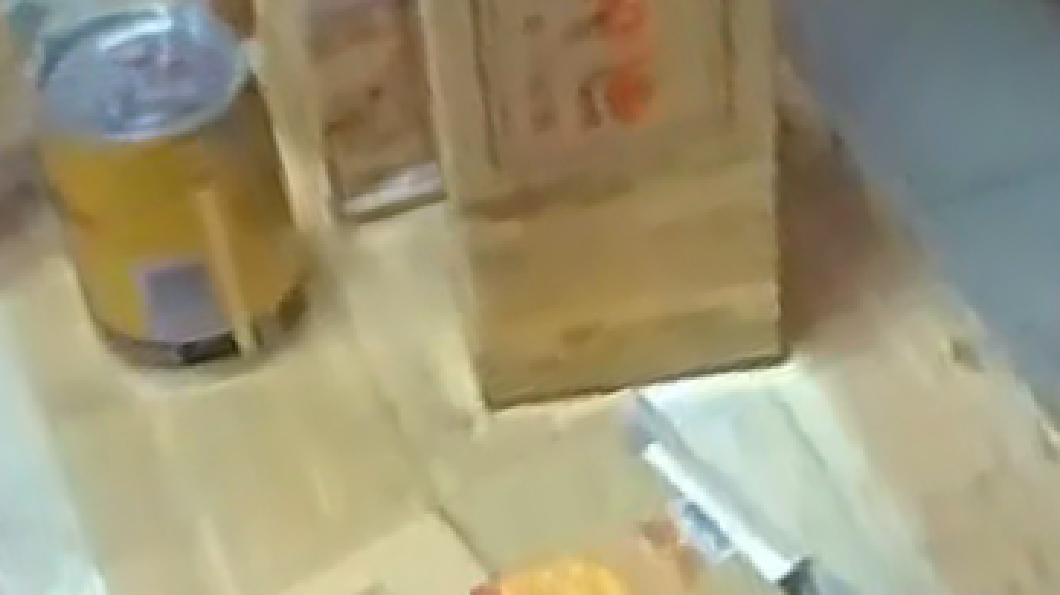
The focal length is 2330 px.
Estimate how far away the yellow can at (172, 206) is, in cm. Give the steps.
Edges: (126, 13), (214, 361)
Real size ≈ 10.4 cm
Size in pixels = √((214 − 126)² + (361 − 13)²) = 359 px
Depth = focal length × real size ÷ size in pixels = 2330 × 10.4 ÷ 359 = 67.5 cm
